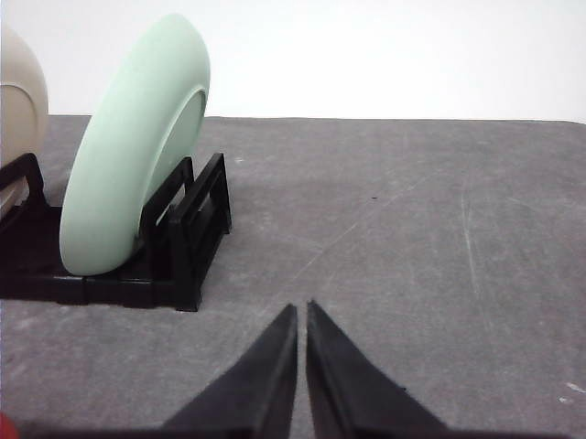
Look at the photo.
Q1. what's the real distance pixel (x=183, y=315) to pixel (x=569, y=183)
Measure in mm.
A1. 455

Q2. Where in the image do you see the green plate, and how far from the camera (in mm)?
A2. (x=133, y=147), 228 mm

